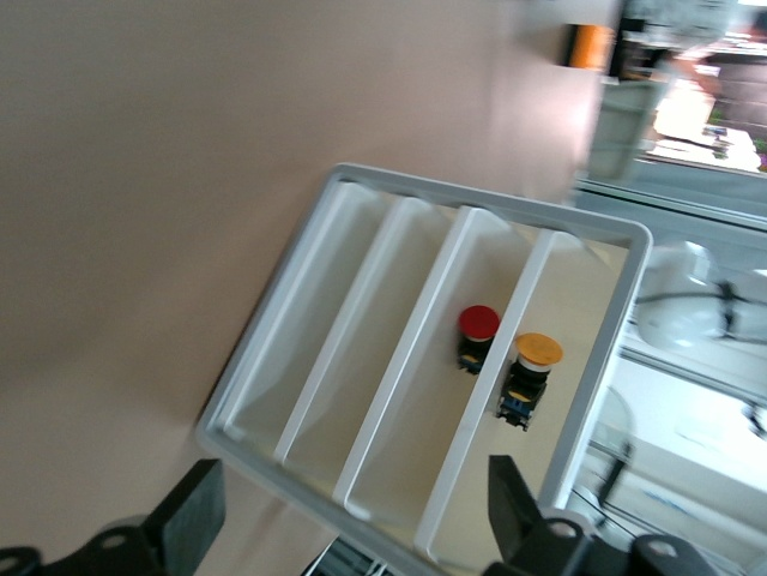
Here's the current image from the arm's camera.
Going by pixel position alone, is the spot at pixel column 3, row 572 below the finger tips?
Yes.
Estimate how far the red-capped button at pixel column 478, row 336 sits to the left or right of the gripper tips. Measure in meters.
0.093 meters to the right.
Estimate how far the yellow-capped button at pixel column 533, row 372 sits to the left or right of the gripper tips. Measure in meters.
0.122 meters to the right.
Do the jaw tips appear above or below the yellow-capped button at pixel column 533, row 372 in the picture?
Below.
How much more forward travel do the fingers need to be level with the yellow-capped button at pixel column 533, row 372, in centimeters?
19.0 centimeters.
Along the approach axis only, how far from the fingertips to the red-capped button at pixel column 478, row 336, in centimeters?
25.9 centimeters.
